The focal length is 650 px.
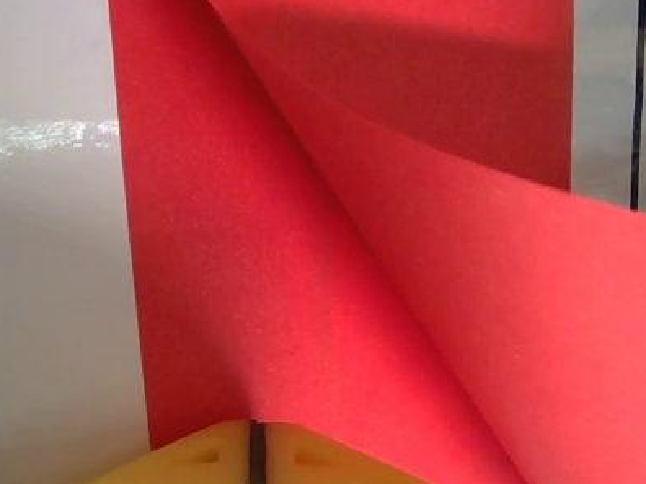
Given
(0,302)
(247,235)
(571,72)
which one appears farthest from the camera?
(571,72)

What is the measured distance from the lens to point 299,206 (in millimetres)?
95

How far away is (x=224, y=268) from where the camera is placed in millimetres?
89

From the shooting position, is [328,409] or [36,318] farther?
[328,409]

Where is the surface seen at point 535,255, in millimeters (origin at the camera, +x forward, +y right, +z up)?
(78, 24, -1)

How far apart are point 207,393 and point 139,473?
1.8 cm

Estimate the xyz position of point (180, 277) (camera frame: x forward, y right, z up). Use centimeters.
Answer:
(8.5, -1.9, -0.5)

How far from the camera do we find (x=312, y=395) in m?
0.102

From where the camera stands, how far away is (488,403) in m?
0.096

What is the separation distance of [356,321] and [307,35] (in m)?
0.045

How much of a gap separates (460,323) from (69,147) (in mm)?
54

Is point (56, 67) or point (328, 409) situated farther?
point (328, 409)

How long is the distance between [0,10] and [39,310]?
0.113 feet

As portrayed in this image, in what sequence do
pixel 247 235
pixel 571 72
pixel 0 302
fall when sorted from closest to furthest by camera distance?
1. pixel 0 302
2. pixel 247 235
3. pixel 571 72

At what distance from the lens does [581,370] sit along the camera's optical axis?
87 millimetres

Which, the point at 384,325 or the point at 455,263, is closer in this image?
the point at 455,263

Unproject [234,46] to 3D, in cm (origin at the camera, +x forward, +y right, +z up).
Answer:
(8.4, -1.2, 2.6)

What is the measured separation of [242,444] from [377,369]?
33 mm

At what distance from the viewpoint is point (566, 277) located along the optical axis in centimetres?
7.9

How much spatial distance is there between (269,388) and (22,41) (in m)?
0.059

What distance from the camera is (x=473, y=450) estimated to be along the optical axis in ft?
0.418

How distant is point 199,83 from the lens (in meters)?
0.082

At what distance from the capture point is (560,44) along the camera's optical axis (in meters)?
0.135
